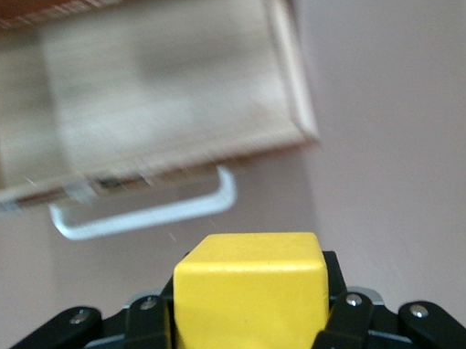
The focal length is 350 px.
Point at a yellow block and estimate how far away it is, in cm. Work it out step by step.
Position in the image: (251, 290)
Opposite edges: (174, 295), (327, 295)
Size in the image = 327 - 174 = 153 px
Physical size ≈ 5.1 cm
Distance = focal length * physical size / size in the image = 350 * 5.1 / 153 = 11.7 cm
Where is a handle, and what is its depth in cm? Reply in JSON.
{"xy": [215, 202], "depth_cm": 31.3}
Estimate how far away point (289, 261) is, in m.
0.12
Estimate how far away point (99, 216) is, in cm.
46.2
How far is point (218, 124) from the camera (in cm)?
34.7
